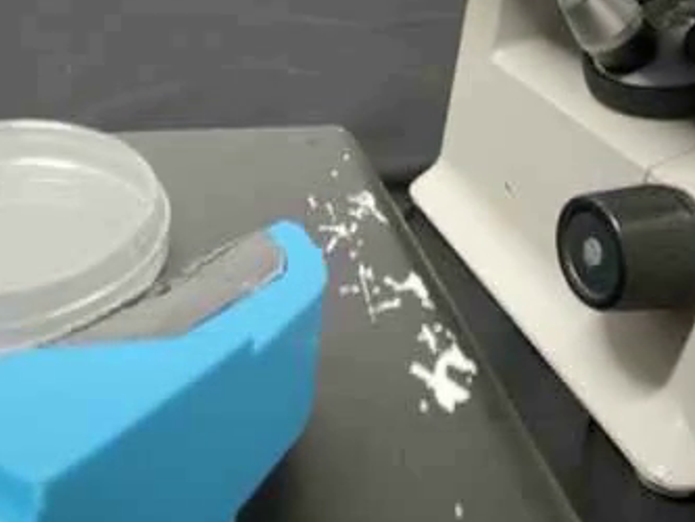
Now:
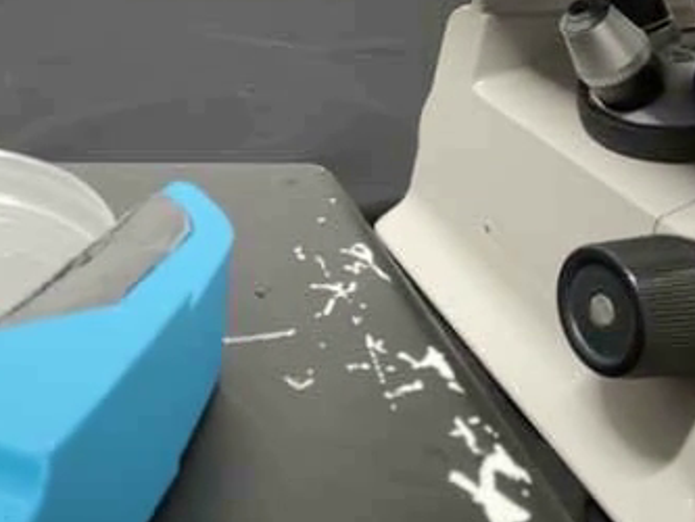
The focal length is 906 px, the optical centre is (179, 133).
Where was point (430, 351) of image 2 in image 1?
[412, 277]
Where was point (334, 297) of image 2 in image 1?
[337, 236]
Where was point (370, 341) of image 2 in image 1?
[362, 269]
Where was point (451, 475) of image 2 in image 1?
[410, 365]
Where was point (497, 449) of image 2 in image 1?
[450, 347]
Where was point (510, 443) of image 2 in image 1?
[461, 343]
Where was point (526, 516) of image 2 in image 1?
[465, 392]
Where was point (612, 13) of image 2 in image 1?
out of view
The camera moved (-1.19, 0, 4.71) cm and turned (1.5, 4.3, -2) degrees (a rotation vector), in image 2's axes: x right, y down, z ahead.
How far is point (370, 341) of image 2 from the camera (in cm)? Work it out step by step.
In image 1: (362, 269)
Lens distortion: small
Without the rotation = (362, 269) rotated by (-1.5, -4.3, 2) degrees = (288, 297)
Disparity in x = 288 - 370 = -82 px
Pixels from centre = 288 - 179 = 109 px
Depth = (focal length * move right - pixels from centre * move ahead) / disparity = (906 * (-1.19) - 109 * 4.71) / (-82) = (-1078.14 - 513.39) / (-82) = -1591.53 / (-82) = 19.4 cm
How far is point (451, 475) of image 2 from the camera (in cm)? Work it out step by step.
In image 1: (410, 365)
Lens distortion: small
Without the rotation = (410, 365) rotated by (-1.5, -4.3, 2) degrees = (332, 393)
Disparity in x = 332 - 451 = -119 px
Pixels from centre = 332 - 179 = 153 px
Depth = (focal length * move right - pixels from centre * move ahead) / disparity = (906 * (-1.19) - 153 * 4.71) / (-119) = (-1078.14 - 720.63) / (-119) = -1798.77 / (-119) = 15.1 cm
